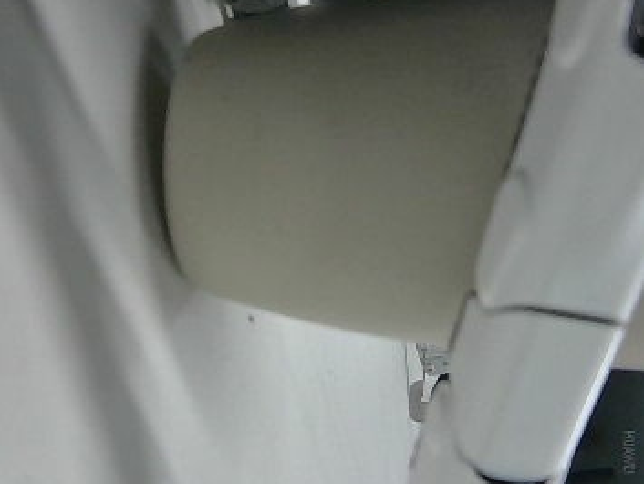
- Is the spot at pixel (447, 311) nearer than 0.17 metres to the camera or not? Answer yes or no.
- Yes.
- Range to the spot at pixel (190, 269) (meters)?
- Around 0.150 metres.
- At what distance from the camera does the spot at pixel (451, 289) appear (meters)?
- Around 0.120 metres.
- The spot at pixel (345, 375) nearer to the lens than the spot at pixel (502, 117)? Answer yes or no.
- No.
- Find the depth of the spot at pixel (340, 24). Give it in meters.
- Around 0.127 metres.
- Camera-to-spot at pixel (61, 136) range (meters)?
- Around 0.122 metres.
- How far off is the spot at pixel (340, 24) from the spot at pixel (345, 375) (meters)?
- Around 0.262 metres.
